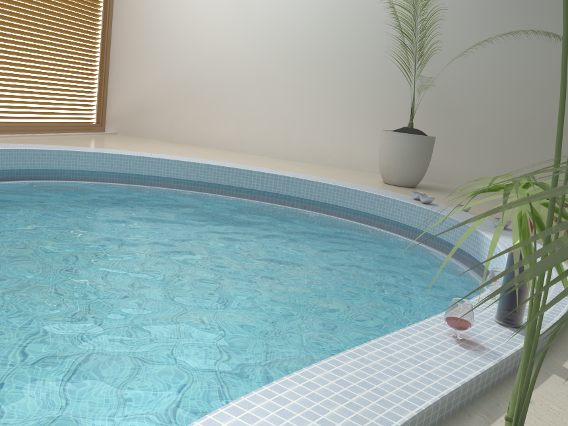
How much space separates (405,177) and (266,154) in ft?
7.95

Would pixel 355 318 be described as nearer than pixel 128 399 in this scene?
No

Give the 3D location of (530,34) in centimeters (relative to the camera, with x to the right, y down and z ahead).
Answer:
(287, -208, 692)

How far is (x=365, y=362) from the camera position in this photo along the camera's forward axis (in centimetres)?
181

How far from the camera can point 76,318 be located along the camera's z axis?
2670 mm

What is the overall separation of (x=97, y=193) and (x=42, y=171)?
2.55 feet

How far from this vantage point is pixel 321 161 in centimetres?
851

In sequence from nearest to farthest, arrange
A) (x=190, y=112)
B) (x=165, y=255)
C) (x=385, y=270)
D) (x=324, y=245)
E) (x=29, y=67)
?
(x=165, y=255)
(x=385, y=270)
(x=324, y=245)
(x=29, y=67)
(x=190, y=112)

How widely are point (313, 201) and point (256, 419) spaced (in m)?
4.86

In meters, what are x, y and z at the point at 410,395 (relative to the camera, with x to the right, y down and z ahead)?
(0.35, 0.51, 1.64)

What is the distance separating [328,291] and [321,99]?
17.2 feet

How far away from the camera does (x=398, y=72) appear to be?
8028 mm

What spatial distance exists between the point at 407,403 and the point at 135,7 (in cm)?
866

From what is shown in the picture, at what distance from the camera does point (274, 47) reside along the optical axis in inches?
333

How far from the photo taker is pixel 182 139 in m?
9.07

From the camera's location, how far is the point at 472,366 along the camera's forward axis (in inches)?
74.4

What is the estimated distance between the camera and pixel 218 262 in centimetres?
388

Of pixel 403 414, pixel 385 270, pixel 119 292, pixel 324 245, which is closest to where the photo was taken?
pixel 403 414

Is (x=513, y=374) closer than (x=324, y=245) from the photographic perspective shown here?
Yes

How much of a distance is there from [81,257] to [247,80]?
18.3ft

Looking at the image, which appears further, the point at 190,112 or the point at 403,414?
the point at 190,112

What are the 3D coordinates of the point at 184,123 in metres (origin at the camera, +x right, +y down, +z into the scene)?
(-1.54, -1.38, 9.02)

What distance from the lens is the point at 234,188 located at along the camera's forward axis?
646 cm
